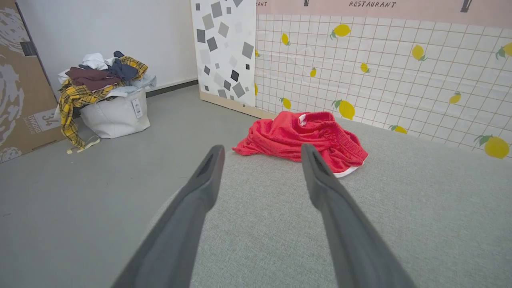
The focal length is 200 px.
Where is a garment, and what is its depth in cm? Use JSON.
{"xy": [276, 138], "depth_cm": 36.2}
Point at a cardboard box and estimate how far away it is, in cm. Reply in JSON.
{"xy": [34, 133], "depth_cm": 100.2}
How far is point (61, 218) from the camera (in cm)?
68.1
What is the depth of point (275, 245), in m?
0.23
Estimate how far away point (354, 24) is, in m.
0.83
